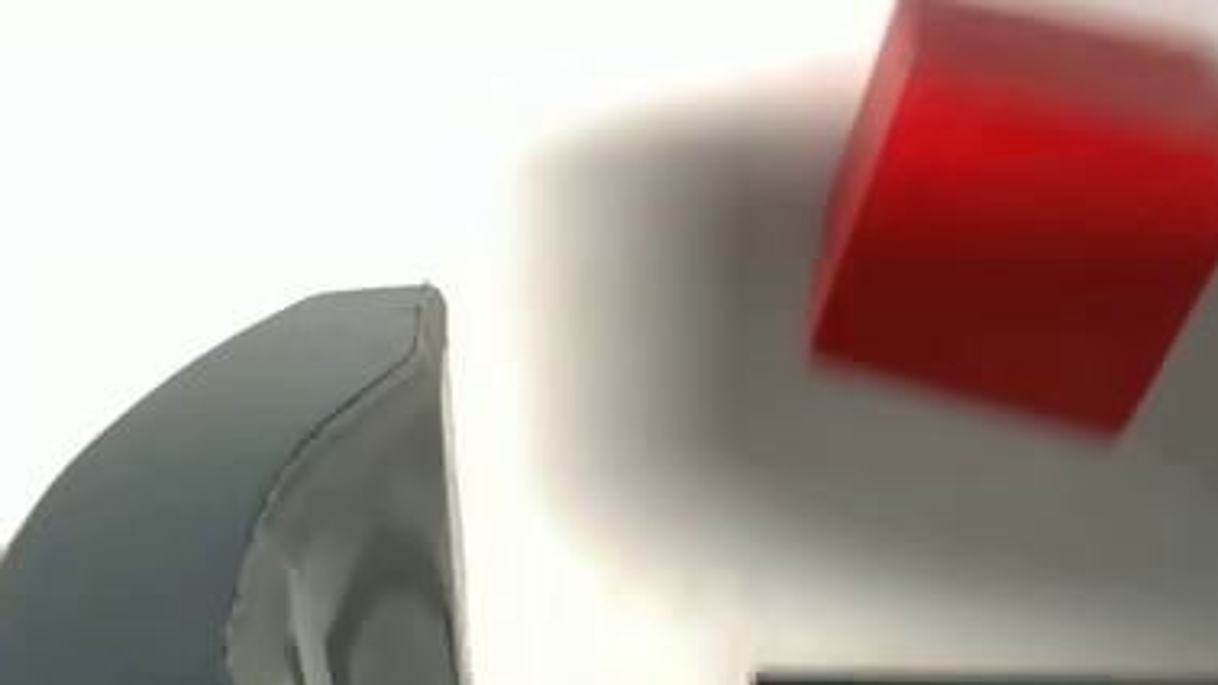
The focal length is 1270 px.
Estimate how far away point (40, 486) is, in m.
0.284
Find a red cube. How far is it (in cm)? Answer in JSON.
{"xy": [1045, 185], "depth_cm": 14.2}
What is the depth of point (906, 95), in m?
0.142
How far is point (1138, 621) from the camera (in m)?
0.217
